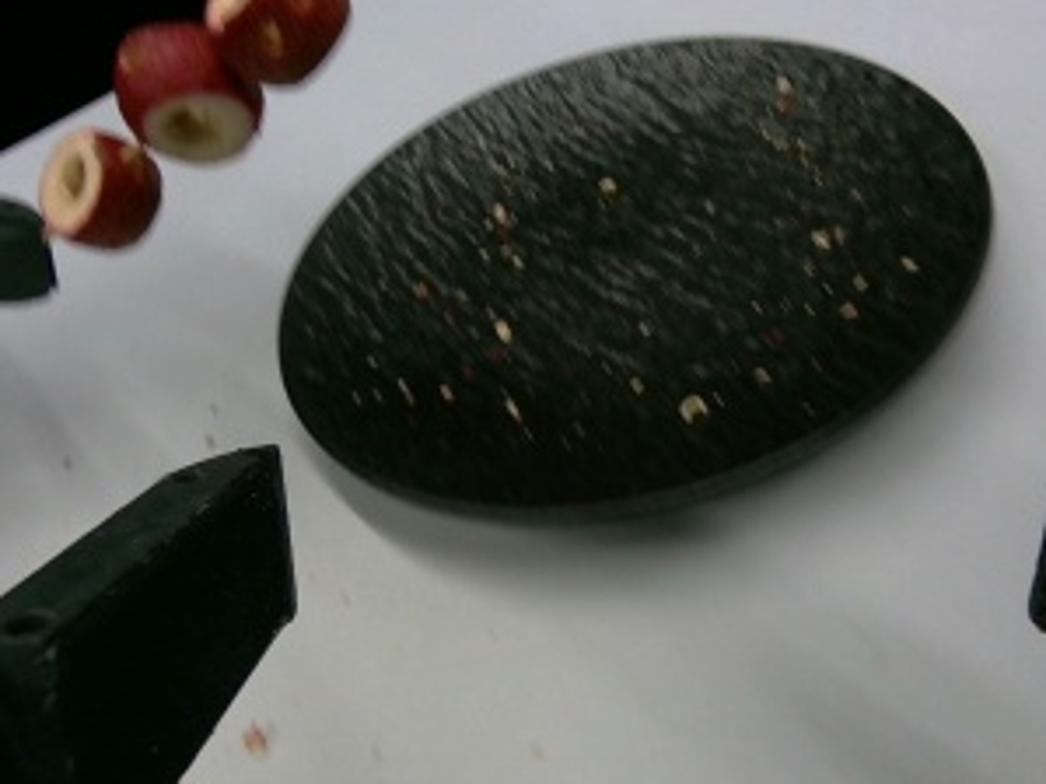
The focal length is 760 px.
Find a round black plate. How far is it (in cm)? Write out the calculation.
Location: (638, 271)
Edges: (288, 394), (982, 163)
Size in pixels = √((982 − 288)² + (394 − 163)²) = 731 px
Actual size ≈ 20.0 cm
Depth = focal length × actual size / size in pixels = 760 × 20.0 / 731 = 20.8 cm
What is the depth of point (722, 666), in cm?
16.0
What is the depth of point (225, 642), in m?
0.07
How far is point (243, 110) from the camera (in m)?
0.16
